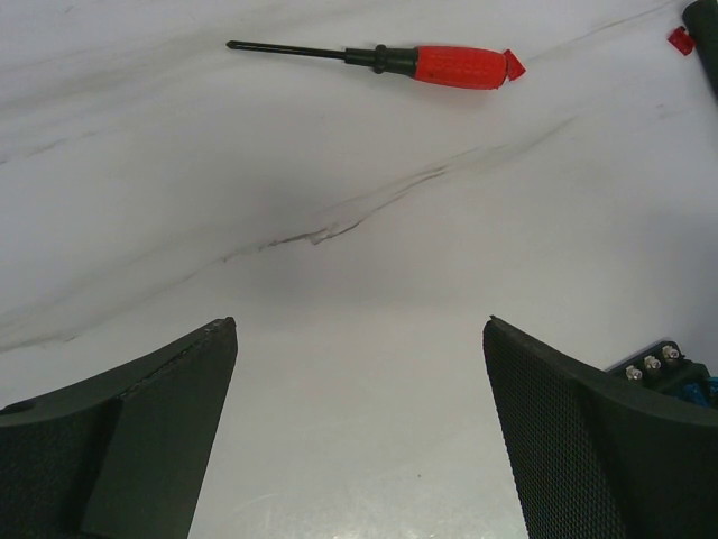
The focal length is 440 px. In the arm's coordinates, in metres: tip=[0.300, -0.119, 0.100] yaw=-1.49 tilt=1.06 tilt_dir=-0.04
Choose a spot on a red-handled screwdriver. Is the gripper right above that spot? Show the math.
Red-handled screwdriver: at (447, 66)
Spot straight below the gripper: (311, 332)
Offset right in the image ≈ 0.074 m
Offset up in the image ≈ 0.155 m
Image right, in the arm's axes = (cos(yaw), sin(yaw)) = (cos(-1.49), sin(-1.49)) = (0.081, -0.997)
Image up, in the arm's axes = (-sin(yaw), cos(yaw)) = (0.997, 0.081)
Move = offset right × image right + offset up × image up = 0.074 × (0.081, -0.997) + 0.155 × (0.997, 0.081) = (0.161, -0.061) m
Target = tip + move = (0.300, -0.119) + (0.161, -0.061) = (0.461, -0.180) m
Length of the move = √(0.161² + (-0.061)²) = 0.172 m
Lined up (within 0.02 m)? 0.172 ≥ 0.02, so no
